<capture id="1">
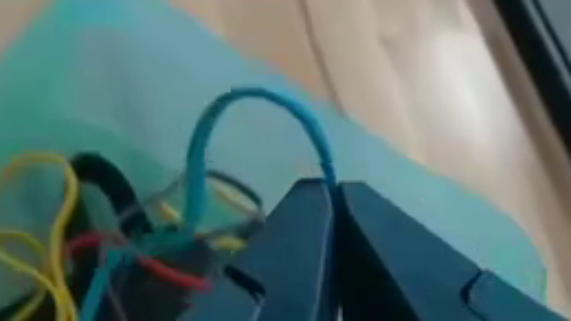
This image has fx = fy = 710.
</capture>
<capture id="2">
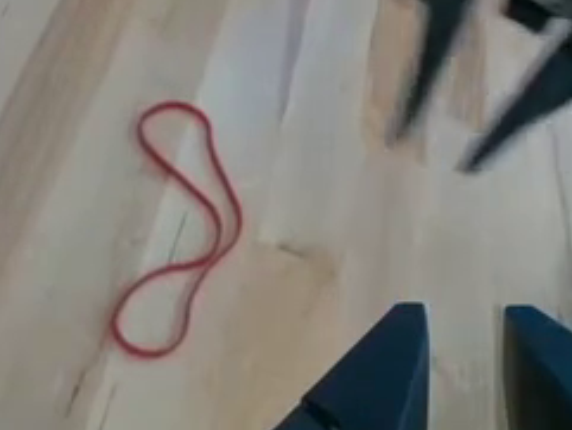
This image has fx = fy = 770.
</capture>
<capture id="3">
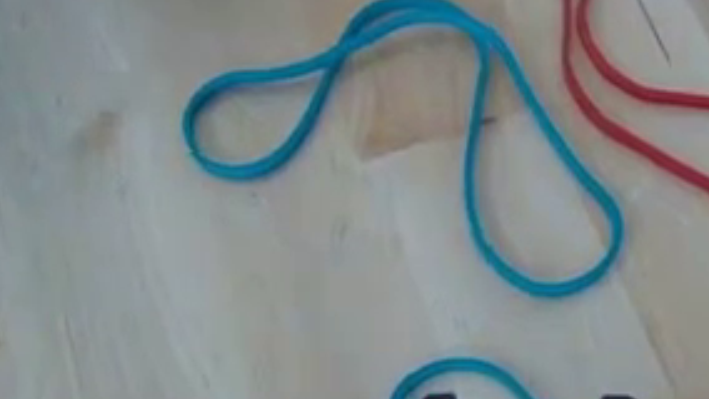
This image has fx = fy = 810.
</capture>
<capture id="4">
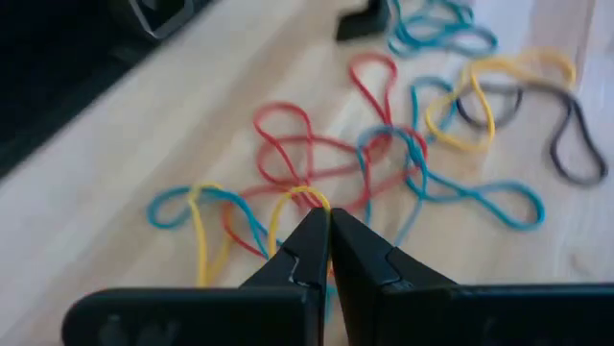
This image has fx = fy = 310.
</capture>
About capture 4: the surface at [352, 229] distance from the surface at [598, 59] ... 25.7 cm.
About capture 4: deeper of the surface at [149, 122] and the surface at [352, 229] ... The surface at [149, 122].
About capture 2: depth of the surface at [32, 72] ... 37.3 cm.
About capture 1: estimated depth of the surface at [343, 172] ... 31.6 cm.
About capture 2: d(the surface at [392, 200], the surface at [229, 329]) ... 12.7 cm.
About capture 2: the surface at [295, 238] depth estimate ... 37.5 cm.
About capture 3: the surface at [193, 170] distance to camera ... 19.3 cm.
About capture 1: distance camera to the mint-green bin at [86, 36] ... 29.5 cm.
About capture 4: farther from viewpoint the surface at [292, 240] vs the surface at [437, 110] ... The surface at [437, 110].
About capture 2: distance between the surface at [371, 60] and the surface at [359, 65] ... 1.2 cm.
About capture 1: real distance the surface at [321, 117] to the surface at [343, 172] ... 2.8 cm.
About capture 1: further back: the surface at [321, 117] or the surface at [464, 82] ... The surface at [464, 82].
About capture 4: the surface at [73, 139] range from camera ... 18.6 cm.
